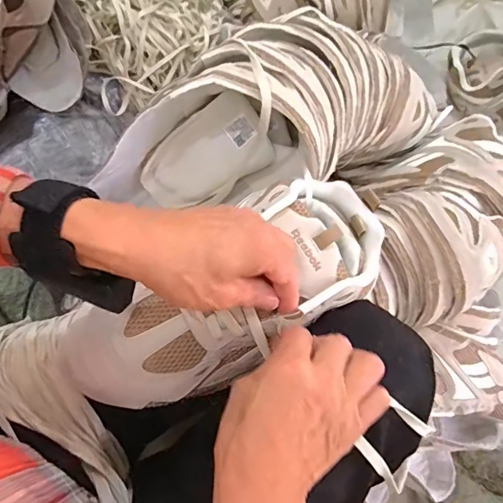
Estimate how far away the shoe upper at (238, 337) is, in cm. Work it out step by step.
Endpoints: (82, 392), (368, 208)
Actual size ≈ 26.4 cm
Apparent size = √((368 - 82)² + (392 - 208)²) = 340 px
Focal length ≈ 460 px
Distance = focal length × actual size / apparent size = 460 × 26.4 / 340 = 35.7 cm
